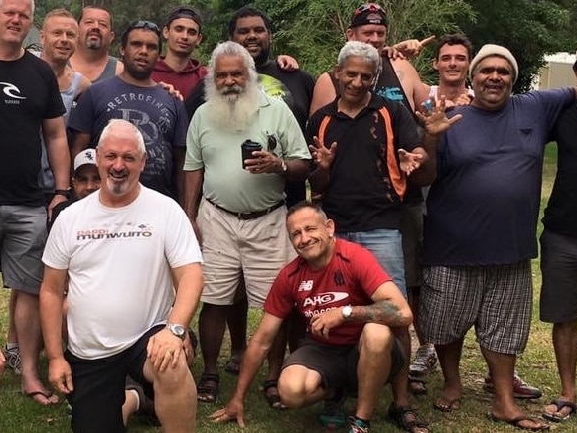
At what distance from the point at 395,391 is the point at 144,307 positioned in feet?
5.48

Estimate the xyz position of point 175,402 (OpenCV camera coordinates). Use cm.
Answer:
(-54, 88, 416)

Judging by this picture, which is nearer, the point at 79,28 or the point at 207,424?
the point at 207,424

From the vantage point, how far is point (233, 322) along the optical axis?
5968 millimetres

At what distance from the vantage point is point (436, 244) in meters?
5.25

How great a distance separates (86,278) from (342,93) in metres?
1.82

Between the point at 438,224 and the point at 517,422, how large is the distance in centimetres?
124

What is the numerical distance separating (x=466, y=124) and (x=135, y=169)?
197 centimetres

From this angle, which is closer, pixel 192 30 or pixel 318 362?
pixel 318 362

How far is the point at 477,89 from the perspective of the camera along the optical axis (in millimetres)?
5108

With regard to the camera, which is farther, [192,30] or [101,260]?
[192,30]

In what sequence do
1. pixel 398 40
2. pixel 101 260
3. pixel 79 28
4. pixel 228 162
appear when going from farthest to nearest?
pixel 398 40 → pixel 79 28 → pixel 228 162 → pixel 101 260

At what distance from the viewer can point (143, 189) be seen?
177 inches

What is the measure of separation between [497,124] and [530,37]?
22.4 metres

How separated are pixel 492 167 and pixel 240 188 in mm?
1453

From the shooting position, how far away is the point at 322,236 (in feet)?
15.5

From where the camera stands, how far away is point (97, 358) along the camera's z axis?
4372 mm

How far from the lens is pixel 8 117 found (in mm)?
5060

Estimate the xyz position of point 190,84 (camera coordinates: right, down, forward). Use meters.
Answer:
(-0.69, -0.92, 6.13)

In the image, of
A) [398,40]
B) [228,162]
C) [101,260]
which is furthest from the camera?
[398,40]

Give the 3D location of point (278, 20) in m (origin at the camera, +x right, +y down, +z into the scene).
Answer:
(-0.26, -5.03, 22.56)

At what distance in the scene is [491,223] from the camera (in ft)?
16.5

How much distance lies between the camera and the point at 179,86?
6.10 meters
